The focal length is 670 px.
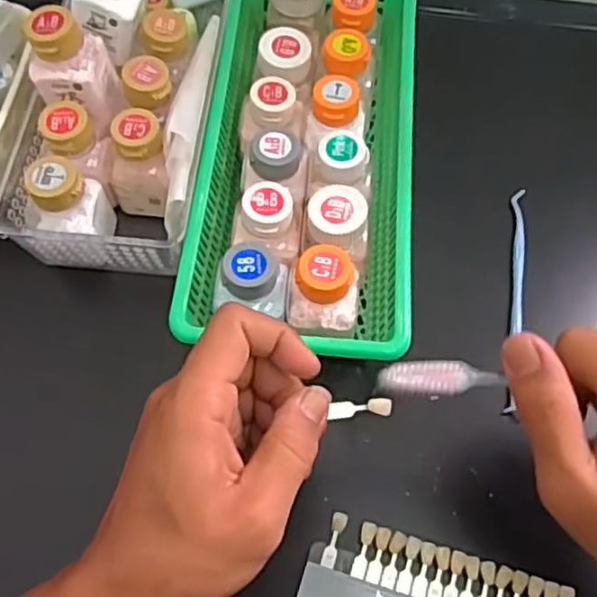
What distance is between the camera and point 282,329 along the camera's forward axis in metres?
0.307

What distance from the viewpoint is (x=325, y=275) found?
0.364m

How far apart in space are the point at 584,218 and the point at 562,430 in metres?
0.613

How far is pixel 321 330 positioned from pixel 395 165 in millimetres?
120

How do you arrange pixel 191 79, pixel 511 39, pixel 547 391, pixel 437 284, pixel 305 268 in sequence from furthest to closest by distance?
1. pixel 437 284
2. pixel 511 39
3. pixel 191 79
4. pixel 305 268
5. pixel 547 391

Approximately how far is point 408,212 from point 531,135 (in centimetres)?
49.2

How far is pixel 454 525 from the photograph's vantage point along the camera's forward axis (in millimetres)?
376

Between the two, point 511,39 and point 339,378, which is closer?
point 339,378

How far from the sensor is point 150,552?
27.3 cm

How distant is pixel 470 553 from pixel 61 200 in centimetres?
30.3

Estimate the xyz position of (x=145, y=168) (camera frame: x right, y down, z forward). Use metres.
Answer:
(-0.098, -0.084, 0.441)

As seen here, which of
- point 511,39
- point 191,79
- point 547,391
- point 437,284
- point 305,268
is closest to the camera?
point 547,391

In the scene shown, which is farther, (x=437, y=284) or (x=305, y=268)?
(x=437, y=284)

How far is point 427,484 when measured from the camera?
0.388m

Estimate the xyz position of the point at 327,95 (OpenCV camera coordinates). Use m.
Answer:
(0.019, -0.126, 0.419)

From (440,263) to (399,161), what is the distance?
484 millimetres

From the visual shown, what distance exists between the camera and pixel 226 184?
1.440 feet

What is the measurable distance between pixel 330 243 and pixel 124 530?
18.1 cm

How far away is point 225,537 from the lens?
272mm

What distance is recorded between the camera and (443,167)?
0.863 m

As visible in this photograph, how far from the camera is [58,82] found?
41.6 cm

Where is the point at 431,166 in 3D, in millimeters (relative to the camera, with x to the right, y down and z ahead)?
(173, -171, 866)
